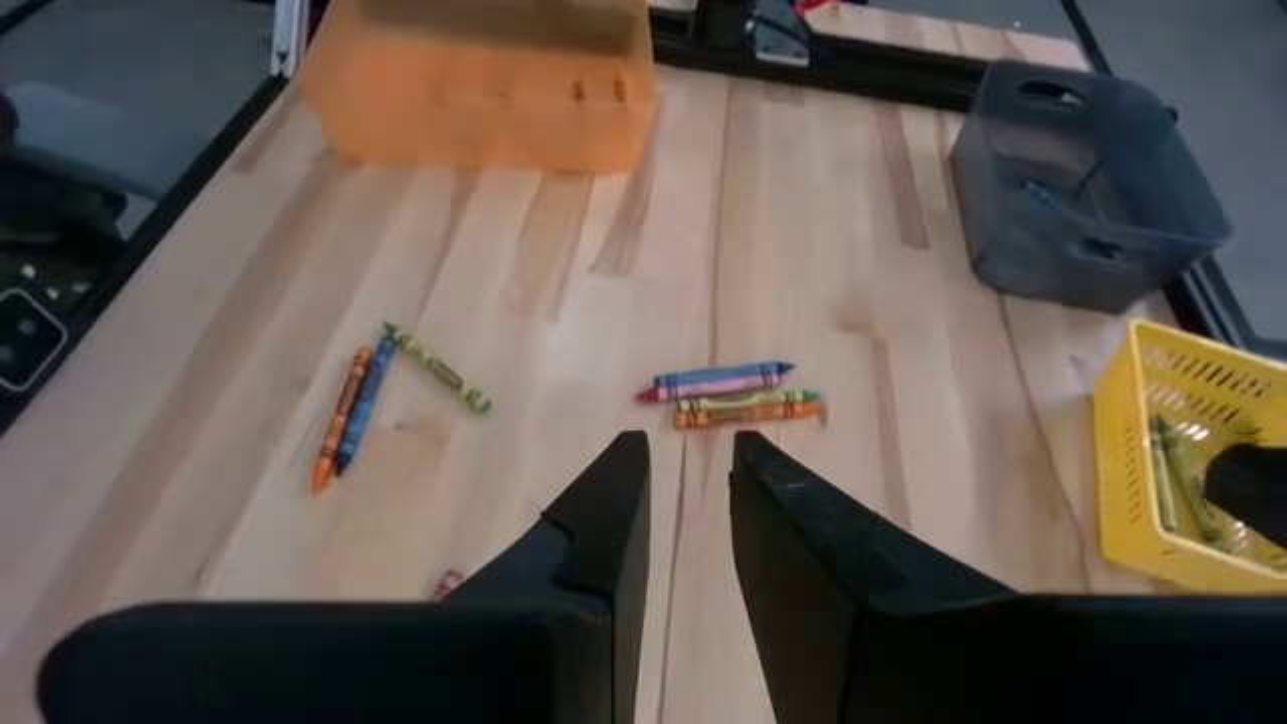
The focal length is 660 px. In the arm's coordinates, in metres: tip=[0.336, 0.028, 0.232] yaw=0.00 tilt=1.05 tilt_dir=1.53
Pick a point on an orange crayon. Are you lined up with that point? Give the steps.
Orange crayon: pixel (789, 411)
Where the gripper would land, going straight down: below the image
Offset right in the image ~ 0.095 m
Offset up in the image ~ 0.171 m
Image right, in the arm's axes = (cos(yaw), sin(yaw)) = (cos(0.00), sin(0.00)) = (1.000, 0.000)
Image up, in the arm's axes = (-sin(yaw), cos(yaw)) = (0.000, 1.000)
Move = offset right * image right + offset up * image up = 0.095 * (1.000, 0.000) + 0.171 * (0.000, 1.000) = (0.095, 0.171) m
New position = tip + move = (0.336, 0.028) + (0.095, 0.171) = (0.431, 0.199) m
Distance to move = sqrt(0.095**2 + 0.171**2) = 0.196 m
Lined up (within 0.02 m)? 0.196 >= 0.02, so no
